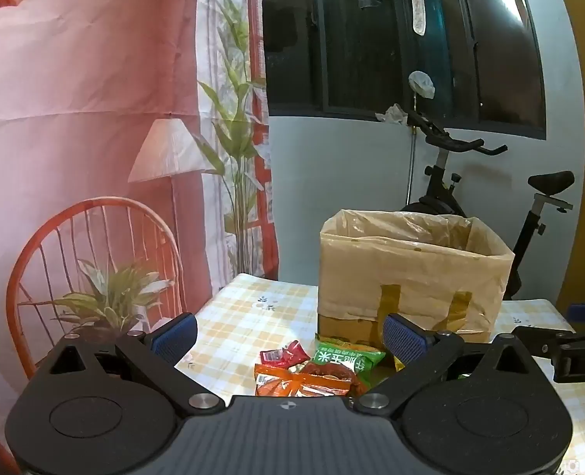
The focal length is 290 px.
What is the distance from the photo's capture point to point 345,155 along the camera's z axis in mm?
1512

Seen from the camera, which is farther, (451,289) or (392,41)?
(392,41)

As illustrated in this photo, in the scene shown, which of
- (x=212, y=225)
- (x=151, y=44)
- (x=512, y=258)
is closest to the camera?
(x=512, y=258)

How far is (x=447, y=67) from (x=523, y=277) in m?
1.43

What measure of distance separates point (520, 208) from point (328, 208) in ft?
3.52

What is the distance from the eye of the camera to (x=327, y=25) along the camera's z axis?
1.40 metres

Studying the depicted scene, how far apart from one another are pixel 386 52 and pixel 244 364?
2.05m

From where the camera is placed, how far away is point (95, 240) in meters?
0.39

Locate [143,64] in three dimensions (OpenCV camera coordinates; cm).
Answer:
(-27.8, -32.8, 42.1)

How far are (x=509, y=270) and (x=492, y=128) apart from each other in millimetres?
1468

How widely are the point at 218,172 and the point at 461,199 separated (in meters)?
1.45

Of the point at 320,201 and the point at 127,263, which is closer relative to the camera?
the point at 127,263

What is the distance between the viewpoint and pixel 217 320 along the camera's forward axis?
0.60 m

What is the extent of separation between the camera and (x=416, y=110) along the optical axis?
5.647 ft

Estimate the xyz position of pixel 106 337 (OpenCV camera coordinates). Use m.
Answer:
(-0.323, 0.171, 0.407)

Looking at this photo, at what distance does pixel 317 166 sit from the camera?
4.694 feet

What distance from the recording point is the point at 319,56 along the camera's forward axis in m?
1.40

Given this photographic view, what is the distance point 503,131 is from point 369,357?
1587 mm

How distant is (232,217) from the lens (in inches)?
31.78

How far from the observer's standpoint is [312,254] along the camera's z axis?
5.089ft

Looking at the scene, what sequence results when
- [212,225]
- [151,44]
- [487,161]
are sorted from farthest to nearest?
[487,161]
[212,225]
[151,44]

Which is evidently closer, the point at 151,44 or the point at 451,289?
the point at 451,289

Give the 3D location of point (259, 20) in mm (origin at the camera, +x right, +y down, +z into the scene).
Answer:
(-110, -762, 801)
